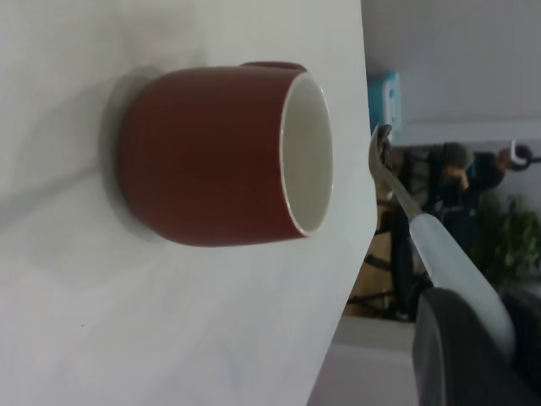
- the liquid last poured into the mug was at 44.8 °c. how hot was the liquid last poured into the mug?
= 44.8 °c
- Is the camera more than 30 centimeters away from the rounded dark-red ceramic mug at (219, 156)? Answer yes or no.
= No.
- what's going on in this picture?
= a dark red mug with a pale inside sits on a white surface near a gripper, with a blurry room in the background.
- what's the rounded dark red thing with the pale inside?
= a mug
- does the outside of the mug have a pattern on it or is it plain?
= plain, no pattern
